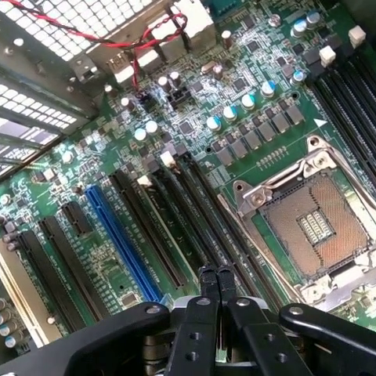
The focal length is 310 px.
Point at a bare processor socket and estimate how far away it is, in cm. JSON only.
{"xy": [319, 227], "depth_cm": 19.8}
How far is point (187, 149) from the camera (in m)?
0.21
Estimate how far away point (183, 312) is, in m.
0.11
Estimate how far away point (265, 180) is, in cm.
20.2
